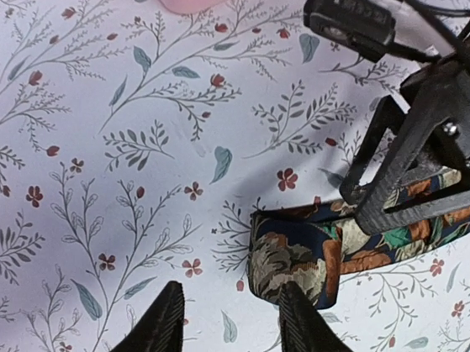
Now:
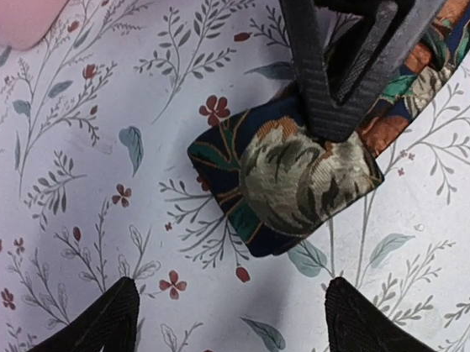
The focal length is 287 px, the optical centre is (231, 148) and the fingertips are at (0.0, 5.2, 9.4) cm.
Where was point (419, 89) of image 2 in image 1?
[409, 249]
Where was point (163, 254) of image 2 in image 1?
[199, 246]
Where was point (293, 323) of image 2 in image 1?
[248, 330]
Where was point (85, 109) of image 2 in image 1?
[199, 108]
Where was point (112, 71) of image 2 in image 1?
[235, 96]
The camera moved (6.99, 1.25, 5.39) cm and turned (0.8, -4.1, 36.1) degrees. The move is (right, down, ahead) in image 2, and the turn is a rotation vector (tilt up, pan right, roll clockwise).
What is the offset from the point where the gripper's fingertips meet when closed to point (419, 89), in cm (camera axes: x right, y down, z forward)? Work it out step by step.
Match in image 1: (409, 249)
Lens distortion: too large to triangulate
Estimated depth ≈ 12.8 cm
Right of the camera ≈ 10.0 cm
Down from the camera ≈ -3.2 cm
From the fingertips = (right, down, depth) - fingertips = (10.0, -3.2, 12.8) - (0.0, 5.2, 9.4) = (10.0, -8.4, 3.4) cm
Between the fingers? no
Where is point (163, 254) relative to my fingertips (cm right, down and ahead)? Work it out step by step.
Match in image 1: (199, 246)
Lens distortion: small
Corrected for the turn = (199, 246) rotated by (-0.8, 4.1, -36.1) degrees = (284, 244)
Disparity in x = 284 - 163 = 121 px
Pixels from centre = 284 - 231 = 53 px
Depth = (focal length · move right - pixels from centre · move ahead) / disparity = (287 · 6.99 - 53 · 5.39) / 121 = (2006.13 - 285.67) / 121 = 1720.46 / 121 = 14.2 cm
Right of the camera ≈ -3.6 cm
Down from the camera ≈ 5.6 cm
From the fingertips = (right, down, depth) - fingertips = (-3.6, 5.6, 14.2) - (0.0, 5.2, 9.4) = (-3.6, 0.4, 4.8) cm
Between the fingers? no
